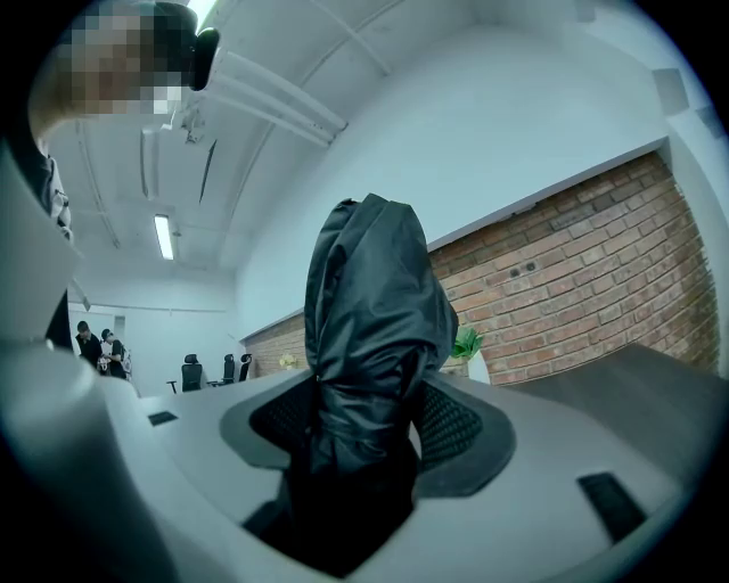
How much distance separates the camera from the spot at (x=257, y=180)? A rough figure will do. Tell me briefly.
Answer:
Maybe 1.8 metres.
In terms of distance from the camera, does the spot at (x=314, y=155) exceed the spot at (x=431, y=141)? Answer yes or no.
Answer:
Yes
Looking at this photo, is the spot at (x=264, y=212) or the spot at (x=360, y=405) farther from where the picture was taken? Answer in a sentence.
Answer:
That would be the spot at (x=264, y=212).
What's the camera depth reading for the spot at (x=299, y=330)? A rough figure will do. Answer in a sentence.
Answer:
I'd estimate 1.6 metres.
